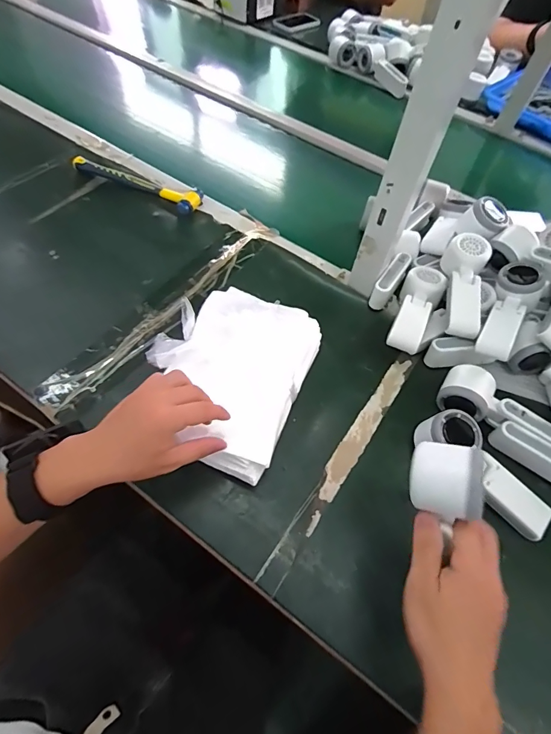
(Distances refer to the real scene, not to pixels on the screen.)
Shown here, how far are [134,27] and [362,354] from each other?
5.898ft

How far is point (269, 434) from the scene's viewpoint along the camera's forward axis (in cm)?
44.6

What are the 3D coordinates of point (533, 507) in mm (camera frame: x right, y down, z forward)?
(289, 158, 444)

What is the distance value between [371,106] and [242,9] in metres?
0.458

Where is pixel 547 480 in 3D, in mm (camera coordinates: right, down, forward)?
(326, 136, 476)

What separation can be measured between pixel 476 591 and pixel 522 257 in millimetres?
459

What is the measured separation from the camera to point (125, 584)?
1.940ft

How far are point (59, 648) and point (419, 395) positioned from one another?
1.866 ft

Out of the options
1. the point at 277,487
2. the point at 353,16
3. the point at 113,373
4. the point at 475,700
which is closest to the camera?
the point at 475,700

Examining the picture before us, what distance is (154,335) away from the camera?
21.25 inches

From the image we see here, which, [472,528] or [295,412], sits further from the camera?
[295,412]

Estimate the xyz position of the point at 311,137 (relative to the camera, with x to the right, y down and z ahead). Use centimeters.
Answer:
(8.1, -50.9, 88.0)

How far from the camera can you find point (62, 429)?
39.1 centimetres

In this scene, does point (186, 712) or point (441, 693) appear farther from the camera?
point (186, 712)

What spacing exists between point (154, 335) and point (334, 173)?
223.4 cm

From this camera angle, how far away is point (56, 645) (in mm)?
510

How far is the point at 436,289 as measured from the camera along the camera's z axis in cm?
56.5

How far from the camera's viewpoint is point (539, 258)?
544 millimetres

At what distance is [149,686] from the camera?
0.471 metres

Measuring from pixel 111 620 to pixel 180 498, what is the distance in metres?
0.264

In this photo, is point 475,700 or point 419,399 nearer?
point 475,700

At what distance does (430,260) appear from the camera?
62.5 centimetres

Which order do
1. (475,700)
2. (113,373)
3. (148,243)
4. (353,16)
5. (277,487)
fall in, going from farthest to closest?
(353,16), (148,243), (113,373), (277,487), (475,700)
